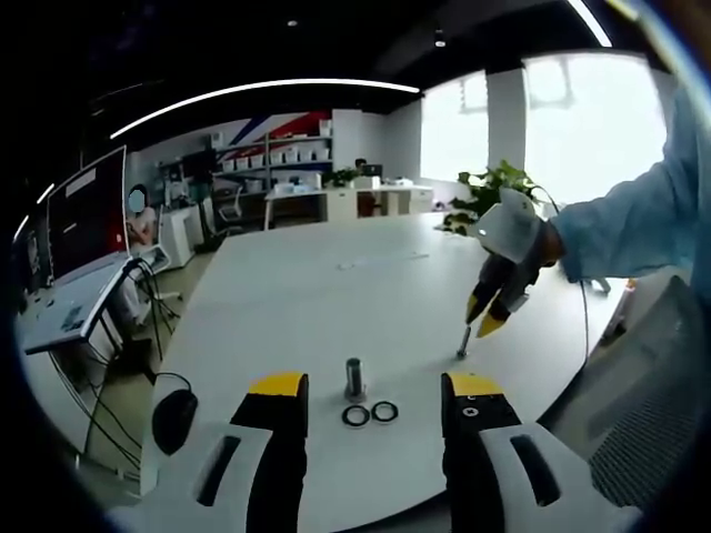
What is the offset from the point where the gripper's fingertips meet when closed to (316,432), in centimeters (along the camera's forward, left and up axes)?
(11.1, 6.6, -14.9)

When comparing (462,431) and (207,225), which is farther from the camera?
(207,225)

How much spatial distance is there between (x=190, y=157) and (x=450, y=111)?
14.700ft

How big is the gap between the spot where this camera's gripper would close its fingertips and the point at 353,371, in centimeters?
15.8

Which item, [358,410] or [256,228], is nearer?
[358,410]

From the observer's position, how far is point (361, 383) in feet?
0.923

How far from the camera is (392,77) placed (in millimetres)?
3321

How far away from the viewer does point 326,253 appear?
2.575 ft

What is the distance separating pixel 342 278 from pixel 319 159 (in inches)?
190.91

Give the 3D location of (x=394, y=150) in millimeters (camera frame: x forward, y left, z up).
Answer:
(4799, -526, 2731)

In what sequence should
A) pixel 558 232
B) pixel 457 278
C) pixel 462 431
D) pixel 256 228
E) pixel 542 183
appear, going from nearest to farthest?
pixel 462 431 → pixel 558 232 → pixel 457 278 → pixel 542 183 → pixel 256 228

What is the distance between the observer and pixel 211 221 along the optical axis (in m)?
3.594

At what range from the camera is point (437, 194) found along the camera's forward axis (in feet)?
12.413

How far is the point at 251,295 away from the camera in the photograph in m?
0.533

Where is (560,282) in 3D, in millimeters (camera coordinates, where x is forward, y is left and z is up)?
(572, -602, -35)

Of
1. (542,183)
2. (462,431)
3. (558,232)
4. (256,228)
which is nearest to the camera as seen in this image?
(462,431)

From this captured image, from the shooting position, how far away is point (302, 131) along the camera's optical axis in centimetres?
459.6

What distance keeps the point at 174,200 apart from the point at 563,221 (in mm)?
5022

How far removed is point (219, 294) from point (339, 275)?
0.338 metres

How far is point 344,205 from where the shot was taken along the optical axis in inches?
115.81

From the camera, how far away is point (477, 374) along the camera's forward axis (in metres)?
0.313

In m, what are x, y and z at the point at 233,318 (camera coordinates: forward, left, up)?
(0.445, 0.302, -0.102)

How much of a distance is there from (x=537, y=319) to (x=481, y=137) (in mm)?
3161

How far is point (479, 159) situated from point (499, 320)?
3244 millimetres

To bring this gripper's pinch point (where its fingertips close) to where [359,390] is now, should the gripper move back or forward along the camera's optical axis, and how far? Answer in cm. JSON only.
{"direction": "forward", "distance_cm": 15.7}

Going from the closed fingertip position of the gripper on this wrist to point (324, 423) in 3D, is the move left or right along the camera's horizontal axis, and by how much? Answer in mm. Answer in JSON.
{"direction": "left", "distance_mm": 57}

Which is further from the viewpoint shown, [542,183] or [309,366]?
[542,183]
